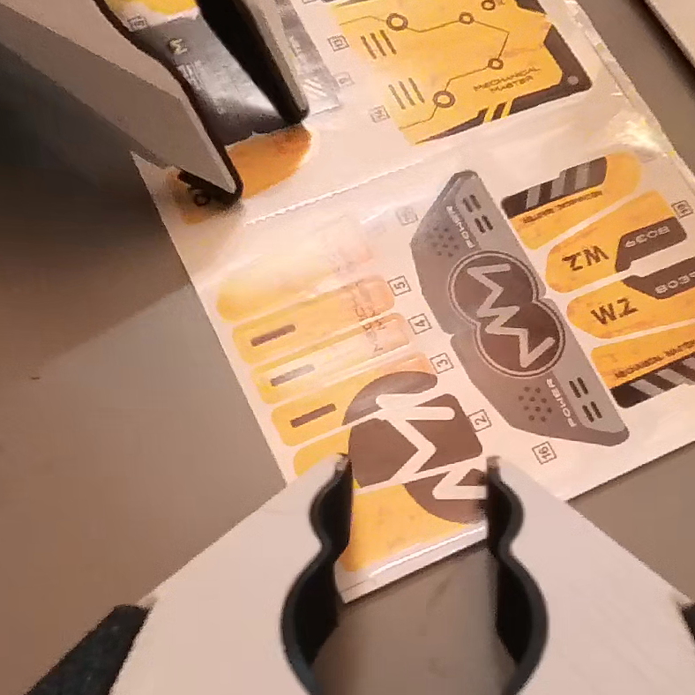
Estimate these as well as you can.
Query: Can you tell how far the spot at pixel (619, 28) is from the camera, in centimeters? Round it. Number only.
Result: 22
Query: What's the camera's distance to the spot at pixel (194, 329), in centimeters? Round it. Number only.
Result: 17
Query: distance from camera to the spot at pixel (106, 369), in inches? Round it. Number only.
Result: 7
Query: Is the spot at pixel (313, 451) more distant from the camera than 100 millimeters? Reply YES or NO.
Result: YES
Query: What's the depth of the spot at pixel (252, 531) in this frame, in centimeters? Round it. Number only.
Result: 11
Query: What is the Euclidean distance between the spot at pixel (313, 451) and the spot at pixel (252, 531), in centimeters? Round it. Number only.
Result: 5
